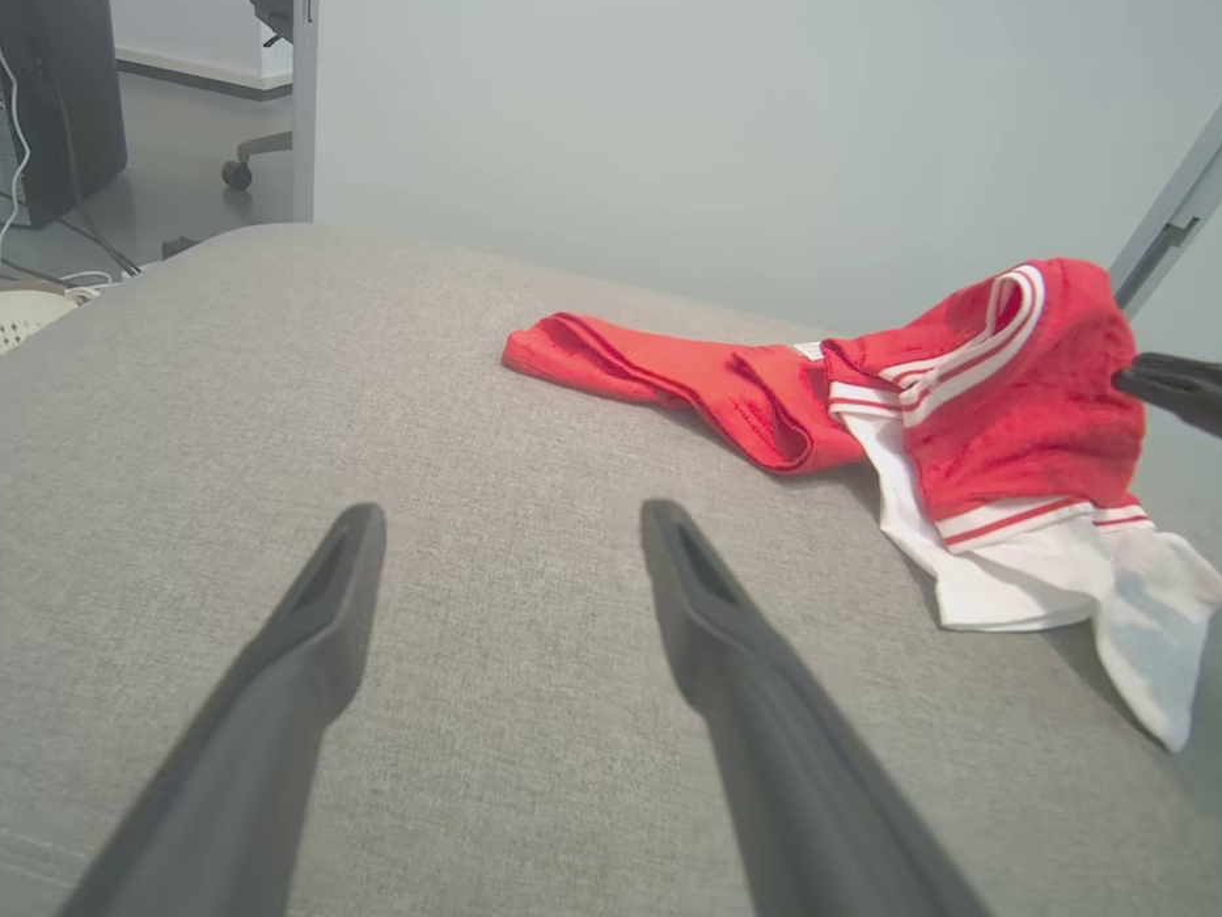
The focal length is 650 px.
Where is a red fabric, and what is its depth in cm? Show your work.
Position in the image: (753, 388)
Edges: (549, 317), (851, 437)
Apparent size = √((851 − 549)² + (437 − 317)²) = 325 px
Physical size ≈ 16.6 cm
Distance = focal length × physical size ÷ apparent size = 650 × 16.6 ÷ 325 = 33.2 cm
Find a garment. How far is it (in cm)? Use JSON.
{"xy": [963, 397], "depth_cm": 27.7}
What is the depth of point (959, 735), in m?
0.218
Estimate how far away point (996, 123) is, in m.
0.637
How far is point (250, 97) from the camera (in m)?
2.276
